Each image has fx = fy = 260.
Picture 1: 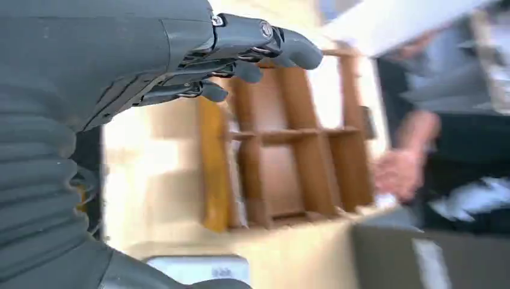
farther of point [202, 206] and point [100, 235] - point [202, 206]
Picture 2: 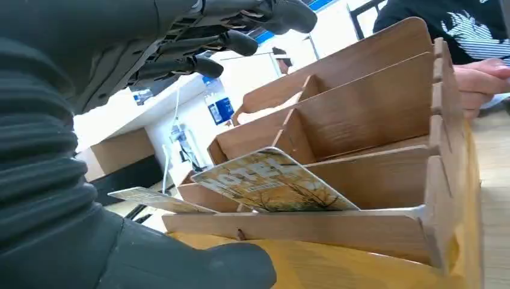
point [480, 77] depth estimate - 25 centimetres
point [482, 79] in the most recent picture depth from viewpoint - 25 centimetres
